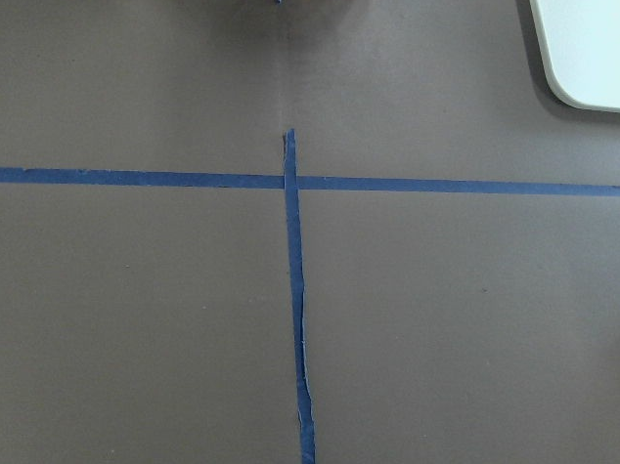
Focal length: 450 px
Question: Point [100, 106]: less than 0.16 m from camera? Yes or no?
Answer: No.

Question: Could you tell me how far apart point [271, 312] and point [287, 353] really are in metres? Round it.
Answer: 0.03 m.

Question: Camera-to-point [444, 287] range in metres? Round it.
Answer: 0.34 m.

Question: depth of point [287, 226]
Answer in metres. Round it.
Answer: 0.32 m.

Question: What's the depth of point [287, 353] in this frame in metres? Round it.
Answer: 0.30 m.

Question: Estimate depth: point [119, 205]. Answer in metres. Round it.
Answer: 0.29 m.

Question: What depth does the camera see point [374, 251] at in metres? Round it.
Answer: 0.33 m.

